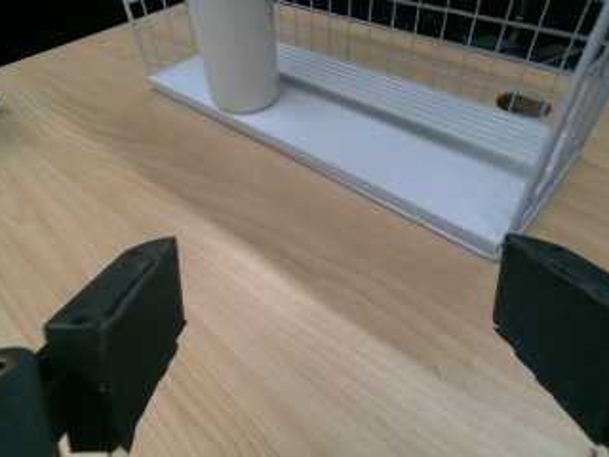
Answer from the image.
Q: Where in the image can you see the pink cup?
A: I can't spot any pink cup.
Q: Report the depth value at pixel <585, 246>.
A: roughly 0.277 m
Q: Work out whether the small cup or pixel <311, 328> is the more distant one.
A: the small cup
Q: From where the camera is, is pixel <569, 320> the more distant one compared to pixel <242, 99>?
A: no
